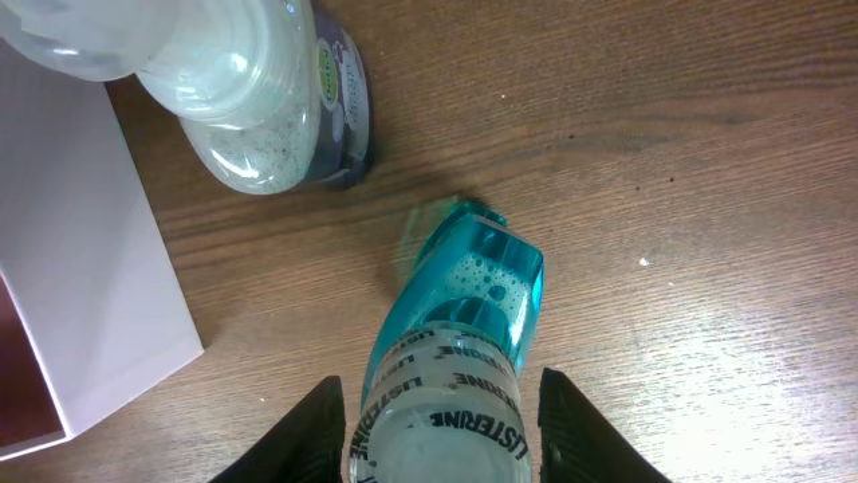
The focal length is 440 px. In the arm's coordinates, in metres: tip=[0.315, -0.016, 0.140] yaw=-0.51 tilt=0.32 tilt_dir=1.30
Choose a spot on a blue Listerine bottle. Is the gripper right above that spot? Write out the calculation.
Blue Listerine bottle: at (439, 434)
Spot straight below the gripper: (424, 400)
Error right in the picture ≈ 0.005 m
Error up in the picture ≈ 0.007 m (measured parallel to the ground, though from here the point appears below the landing spot)
Picture right, in the arm's axes = (cos(yaw), sin(yaw)) = (cos(-0.51), sin(-0.51)) = (0.873, -0.488)
Picture up, in the arm's axes = (-sin(yaw), cos(yaw)) = (0.488, 0.873)
Move = error right × picture right + error up × picture up = 0.005 × (0.873, -0.488) + 0.007 × (0.488, 0.873) = (0.008, 0.004) m
Goal = tip + move = (0.315, -0.016) + (0.008, 0.004) = (0.323, -0.012) m
Length of the move = √(0.008² + 0.004²) = 0.009 m
Lined up (within 0.02 m)? 0.009 < 0.02, so yes
